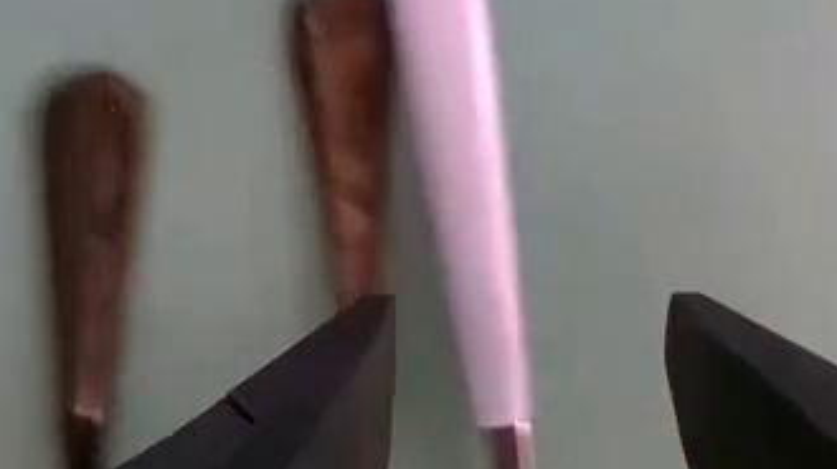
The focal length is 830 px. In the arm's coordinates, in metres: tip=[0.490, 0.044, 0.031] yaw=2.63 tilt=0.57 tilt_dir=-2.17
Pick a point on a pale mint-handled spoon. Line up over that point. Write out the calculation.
Pale mint-handled spoon: at (457, 178)
Going straight down, the gripper lands at: (532, 349)
Error right in the image ≈ -0.012 m
Error up in the image ≈ 0.027 m
Image right, in the arm's axes = (cos(yaw), sin(yaw)) = (cos(2.63), sin(2.63)) = (-0.872, 0.490)
Image up, in the arm's axes = (-sin(yaw), cos(yaw)) = (-0.490, -0.872)
Move = error right × image right + error up × image up = -0.012 × (-0.872, 0.490) + 0.027 × (-0.490, -0.872) = (-0.003, -0.029) m
Goal = tip + move = (0.490, 0.044) + (-0.003, -0.029) = (0.487, 0.015) m
Length of the move = √((-0.003)² + (-0.029)²) = 0.029 m
Already lined up (within 0.02 m)? 0.029 ≥ 0.02, so no
